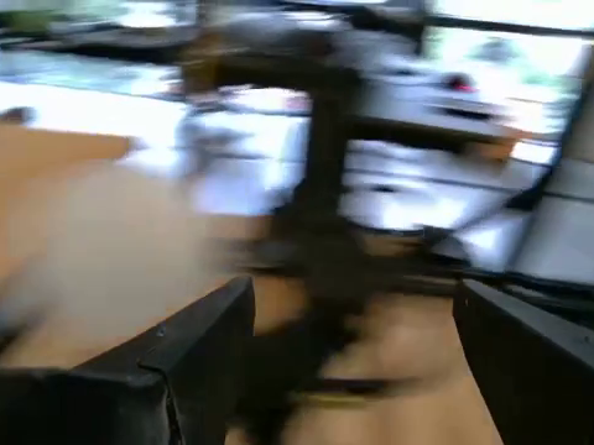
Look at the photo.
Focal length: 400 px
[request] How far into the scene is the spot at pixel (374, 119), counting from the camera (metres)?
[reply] Roughly 0.831 metres.
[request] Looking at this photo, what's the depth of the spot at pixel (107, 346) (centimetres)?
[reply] Roughly 58.0 centimetres.
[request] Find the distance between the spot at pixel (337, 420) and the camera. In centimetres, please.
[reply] Roughly 51.6 centimetres.
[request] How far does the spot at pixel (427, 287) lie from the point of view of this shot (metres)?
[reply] Roughly 0.725 metres.
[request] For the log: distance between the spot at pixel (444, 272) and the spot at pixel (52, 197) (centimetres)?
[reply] Roughly 74.7 centimetres.
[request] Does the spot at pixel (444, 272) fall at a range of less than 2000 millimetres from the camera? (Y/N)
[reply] Y.
